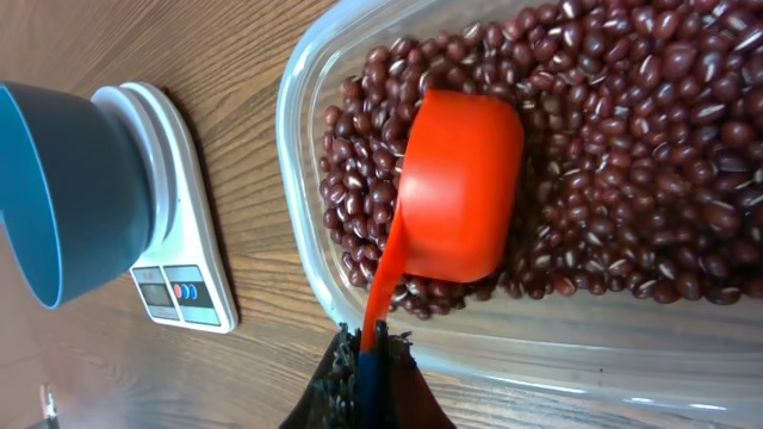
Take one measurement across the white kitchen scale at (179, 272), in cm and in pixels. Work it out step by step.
Real span ≈ 21.3 cm
Edges: (130, 82), (193, 327)
Span in the image = √((193 − 130)² + (327 − 82)²) = 253 px
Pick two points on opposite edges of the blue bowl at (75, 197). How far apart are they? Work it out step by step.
Real span ≈ 13.9 cm
Edges: (75, 97), (75, 297)
Span in the image = 297 − 97 = 200 px
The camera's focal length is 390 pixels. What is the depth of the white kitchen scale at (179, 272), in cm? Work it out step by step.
Distance from the camera = focal length × real span / span in the image = 390 × 21.3 / 253 = 32.8 cm
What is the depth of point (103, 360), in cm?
58.7
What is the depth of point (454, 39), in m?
0.126
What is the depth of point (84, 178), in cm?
24.3
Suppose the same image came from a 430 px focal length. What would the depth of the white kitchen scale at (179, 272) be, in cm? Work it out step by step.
Distance from the camera = focal length × real span / span in the image = 430 × 21.3 / 253 = 36.2 cm
